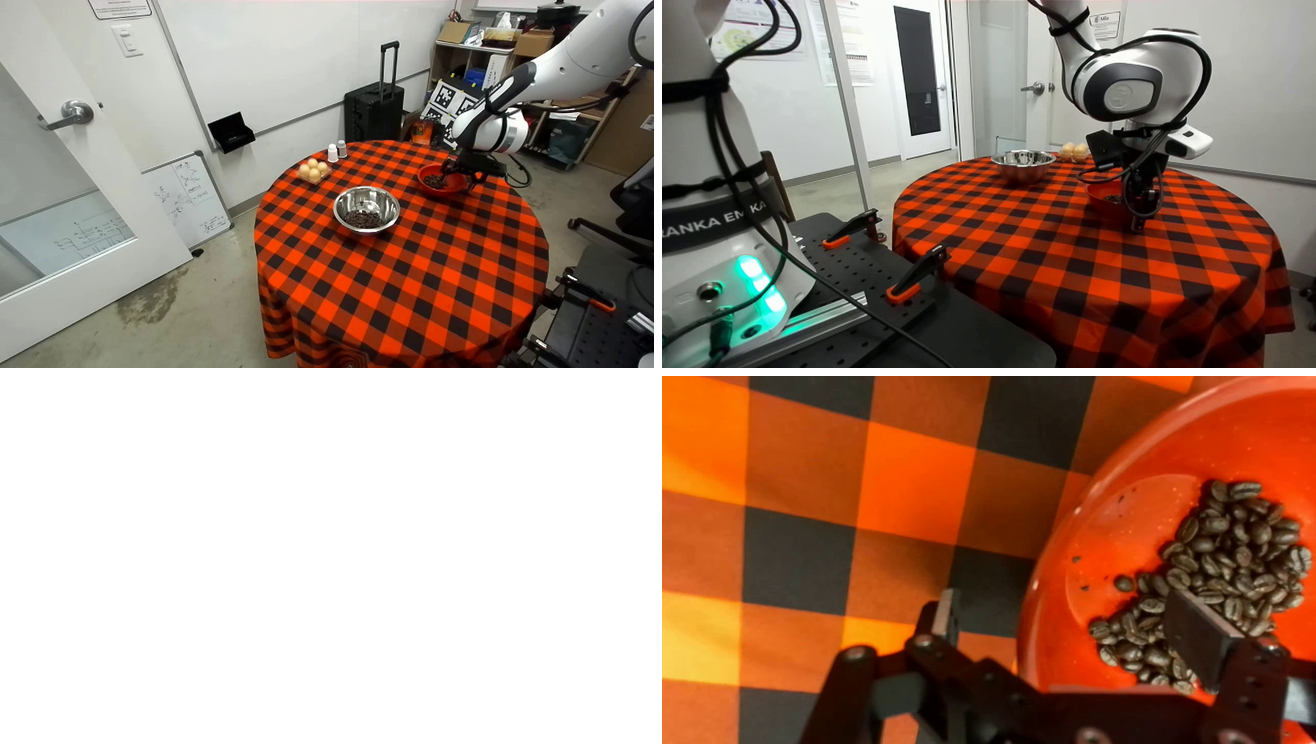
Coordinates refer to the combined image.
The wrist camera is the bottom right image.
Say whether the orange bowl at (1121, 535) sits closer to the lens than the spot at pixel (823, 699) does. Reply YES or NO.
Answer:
NO
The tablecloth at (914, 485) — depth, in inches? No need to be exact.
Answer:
6
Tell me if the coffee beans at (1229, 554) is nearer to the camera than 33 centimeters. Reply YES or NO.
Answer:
YES
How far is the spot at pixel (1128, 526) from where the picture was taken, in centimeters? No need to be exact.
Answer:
16
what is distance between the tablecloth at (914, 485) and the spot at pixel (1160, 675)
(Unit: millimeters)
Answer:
144
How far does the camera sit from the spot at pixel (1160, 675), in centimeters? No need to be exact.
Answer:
18
